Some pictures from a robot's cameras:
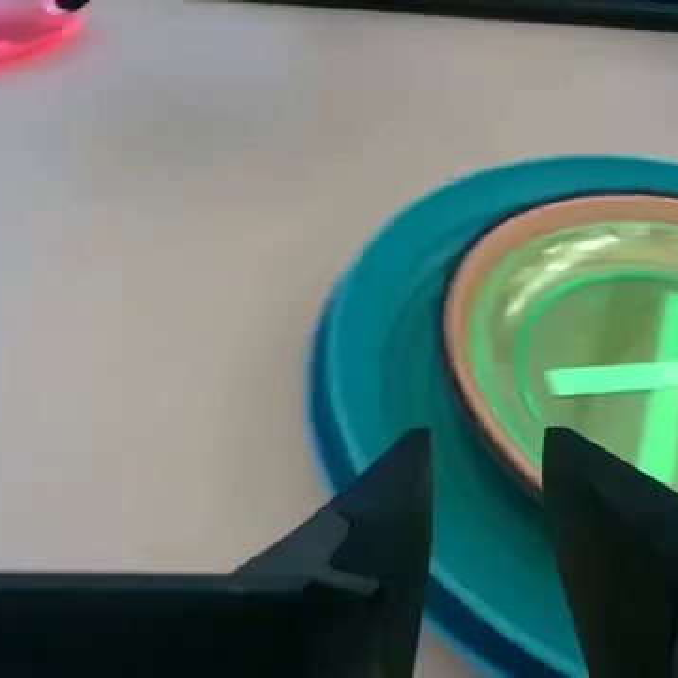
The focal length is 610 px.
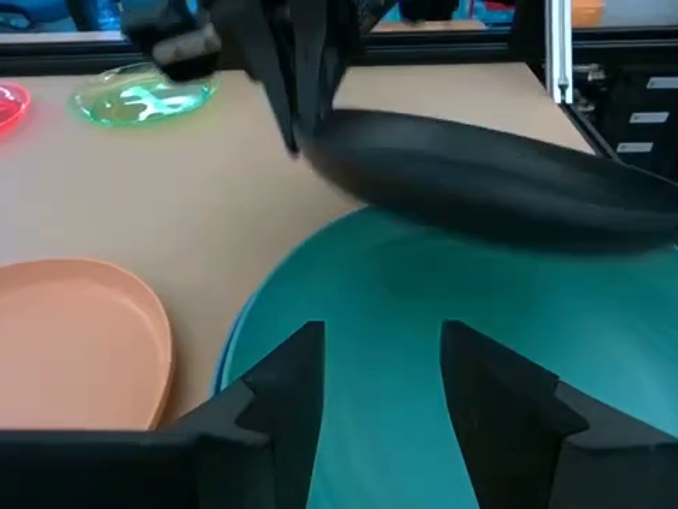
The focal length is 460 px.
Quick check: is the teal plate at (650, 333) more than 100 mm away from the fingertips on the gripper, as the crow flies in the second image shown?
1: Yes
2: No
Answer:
1: Yes
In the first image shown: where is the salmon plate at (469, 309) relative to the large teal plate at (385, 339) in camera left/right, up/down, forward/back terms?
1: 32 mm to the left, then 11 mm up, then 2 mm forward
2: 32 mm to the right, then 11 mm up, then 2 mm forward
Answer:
2: 32 mm to the right, then 11 mm up, then 2 mm forward
